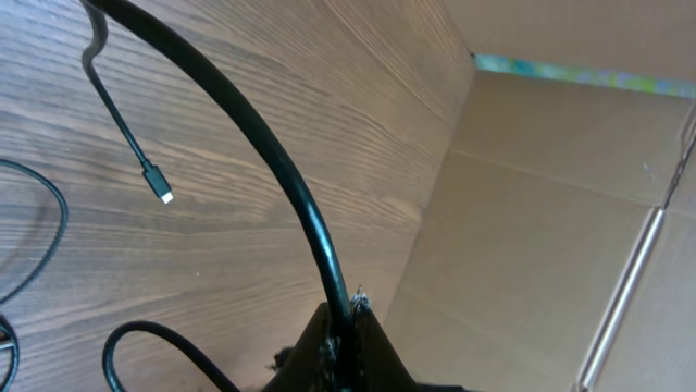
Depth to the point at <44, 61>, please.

25 centimeters

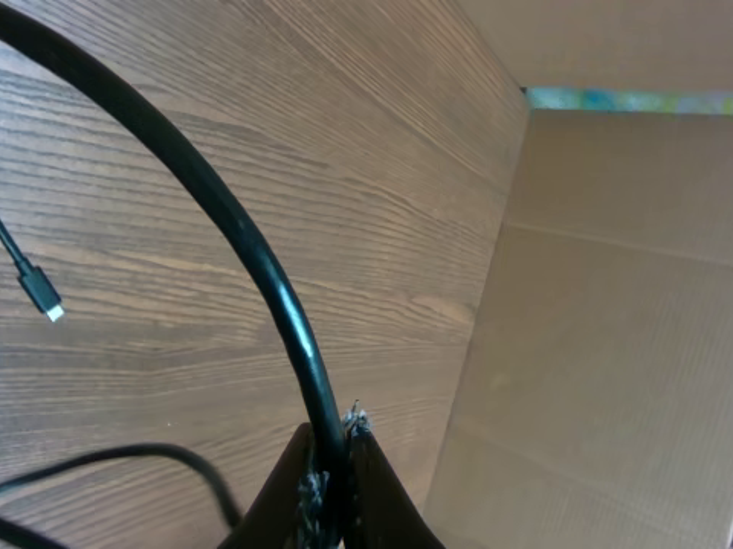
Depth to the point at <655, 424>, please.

76 centimeters

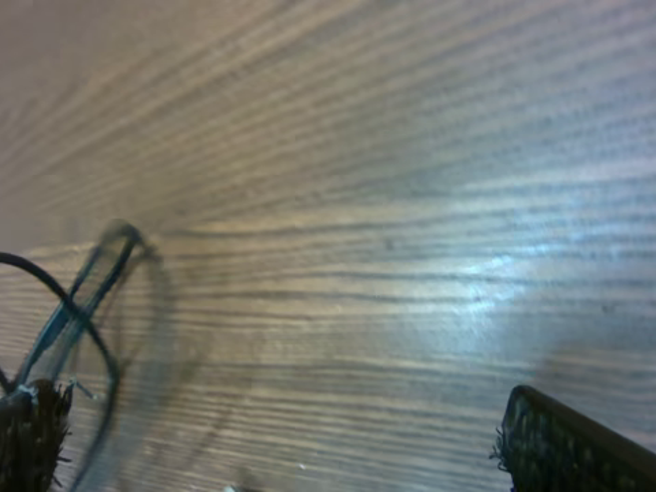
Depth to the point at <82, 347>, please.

26 centimeters

